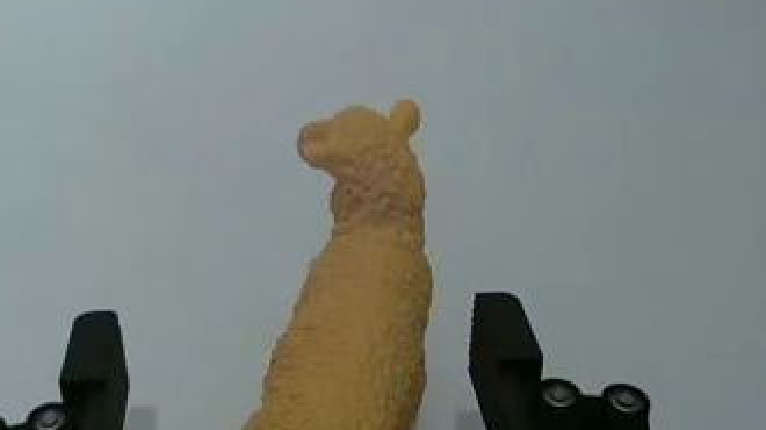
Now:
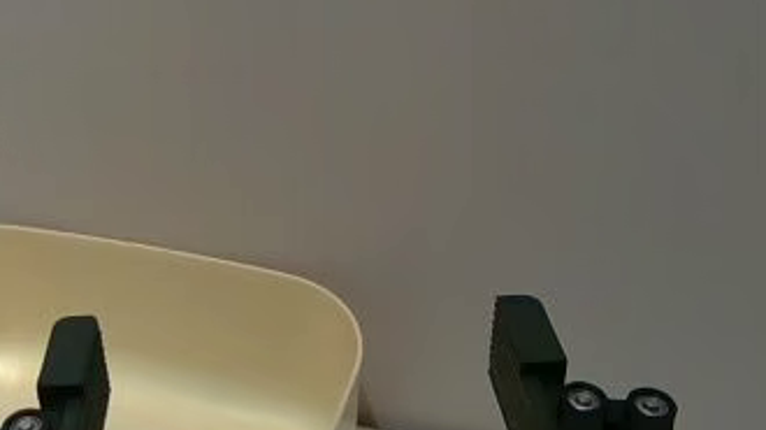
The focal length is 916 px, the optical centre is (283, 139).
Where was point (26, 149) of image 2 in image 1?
out of view
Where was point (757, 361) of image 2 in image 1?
out of view
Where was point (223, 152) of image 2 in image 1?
out of view
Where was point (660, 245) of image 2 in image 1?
out of view
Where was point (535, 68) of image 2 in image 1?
out of view
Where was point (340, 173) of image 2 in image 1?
out of view
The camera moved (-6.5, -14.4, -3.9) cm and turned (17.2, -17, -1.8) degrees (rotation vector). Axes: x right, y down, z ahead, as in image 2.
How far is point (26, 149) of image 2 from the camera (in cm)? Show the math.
Same point in image 1: out of view, so can't triangulate
Estimated depth ≈ 44.7 cm
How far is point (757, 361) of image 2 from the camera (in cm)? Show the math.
Same point in image 1: out of view, so can't triangulate
Estimated depth ≈ 37.0 cm
